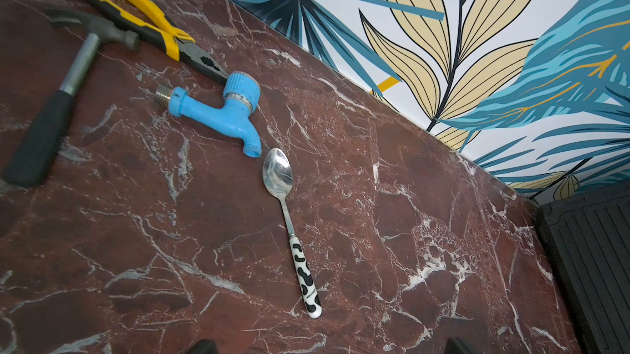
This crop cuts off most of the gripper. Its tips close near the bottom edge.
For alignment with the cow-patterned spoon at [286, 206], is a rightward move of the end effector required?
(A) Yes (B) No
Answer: B
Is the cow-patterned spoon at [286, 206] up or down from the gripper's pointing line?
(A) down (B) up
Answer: A
